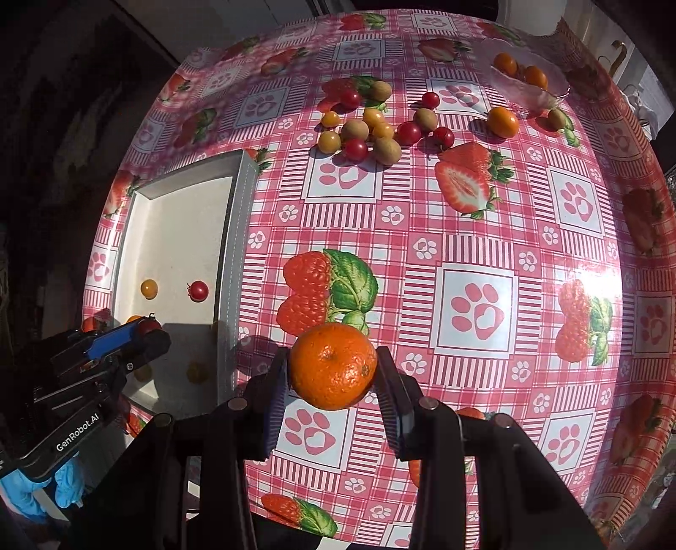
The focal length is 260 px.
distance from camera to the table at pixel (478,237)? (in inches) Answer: 7.6
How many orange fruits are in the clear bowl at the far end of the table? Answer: There are two orange fruits in the clear bowl.
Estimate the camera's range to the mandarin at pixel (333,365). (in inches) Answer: 3.9
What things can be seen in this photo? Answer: There are orange citrus fruits, small red, yellow and brown round fruits, a shallow tray, a clear bowl, black grippers and a patterned tablecloth.
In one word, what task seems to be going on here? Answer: Sorting
